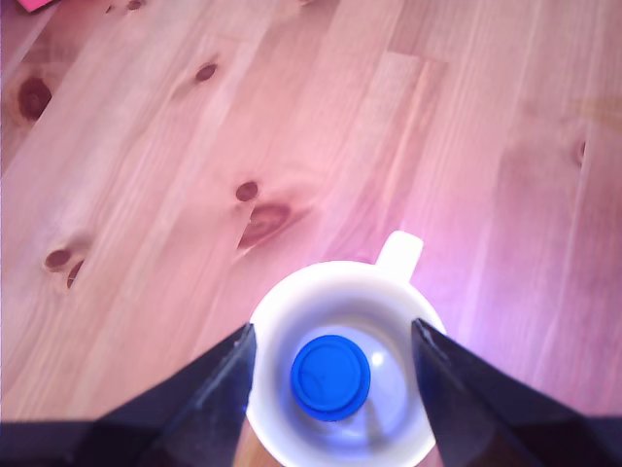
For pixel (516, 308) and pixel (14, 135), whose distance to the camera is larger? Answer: Pixel (14, 135) is the more distant one.
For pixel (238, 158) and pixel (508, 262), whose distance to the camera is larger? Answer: Pixel (238, 158) is the more distant one.
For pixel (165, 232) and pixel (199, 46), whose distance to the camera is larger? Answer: Pixel (199, 46) is the more distant one.
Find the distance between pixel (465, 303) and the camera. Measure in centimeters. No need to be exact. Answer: That's 25 centimeters.
